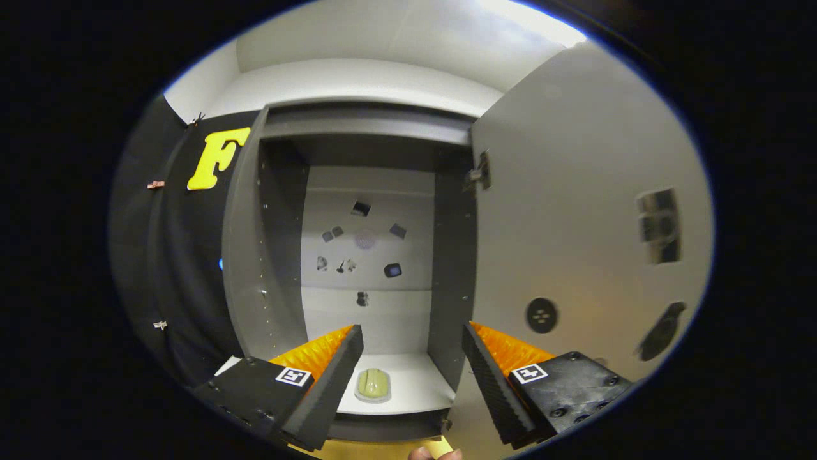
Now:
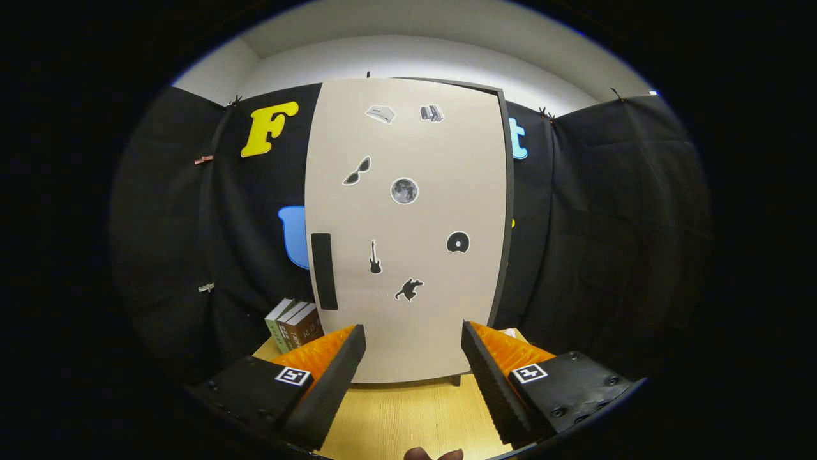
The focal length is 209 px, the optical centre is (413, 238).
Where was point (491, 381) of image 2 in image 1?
on the gripper
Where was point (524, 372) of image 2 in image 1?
on the gripper
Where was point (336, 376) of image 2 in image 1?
on the gripper
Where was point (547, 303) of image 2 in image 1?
hidden
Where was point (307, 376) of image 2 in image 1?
on the gripper
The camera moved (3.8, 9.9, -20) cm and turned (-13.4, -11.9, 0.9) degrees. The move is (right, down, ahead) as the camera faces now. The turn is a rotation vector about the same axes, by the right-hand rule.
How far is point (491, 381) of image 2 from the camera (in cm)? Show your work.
In image 1: it moves with the camera, so can't triangulate
Estimated depth ≈ 7.1 cm
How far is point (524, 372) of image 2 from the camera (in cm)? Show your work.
In image 1: it moves with the camera, so can't triangulate
Estimated depth ≈ 6.1 cm
